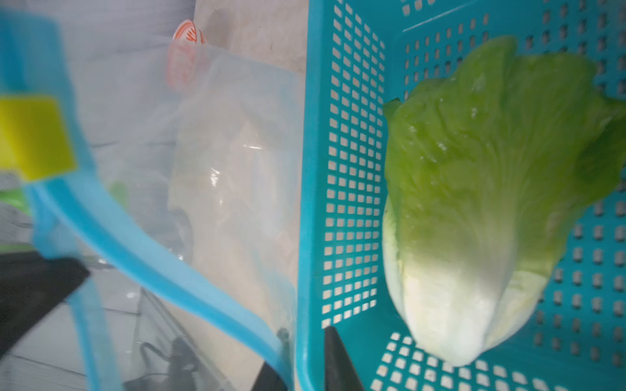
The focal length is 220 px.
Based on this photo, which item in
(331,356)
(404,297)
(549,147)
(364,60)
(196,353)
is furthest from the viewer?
(196,353)

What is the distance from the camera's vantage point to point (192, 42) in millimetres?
410

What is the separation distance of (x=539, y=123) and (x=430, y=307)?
105 millimetres

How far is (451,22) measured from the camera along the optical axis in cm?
19.0

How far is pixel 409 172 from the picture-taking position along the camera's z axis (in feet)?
0.424

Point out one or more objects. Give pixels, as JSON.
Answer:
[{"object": "orange-patterned dish", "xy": [185, 51]}]

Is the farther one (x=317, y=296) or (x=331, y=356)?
(x=317, y=296)

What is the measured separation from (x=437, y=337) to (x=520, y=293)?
0.051 meters

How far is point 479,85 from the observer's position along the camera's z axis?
4.31 inches

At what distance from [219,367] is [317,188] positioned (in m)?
0.400

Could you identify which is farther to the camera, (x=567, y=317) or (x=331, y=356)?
(x=567, y=317)

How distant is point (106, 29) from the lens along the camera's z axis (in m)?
0.432

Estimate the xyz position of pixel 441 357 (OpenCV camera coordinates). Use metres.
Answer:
(0.087, 0.092, 0.143)

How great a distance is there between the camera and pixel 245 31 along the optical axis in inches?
14.75

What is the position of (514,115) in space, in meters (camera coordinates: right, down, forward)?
(0.100, -0.041, 0.106)

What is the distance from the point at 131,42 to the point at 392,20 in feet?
1.721

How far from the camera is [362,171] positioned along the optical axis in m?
0.193

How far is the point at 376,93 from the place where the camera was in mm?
205
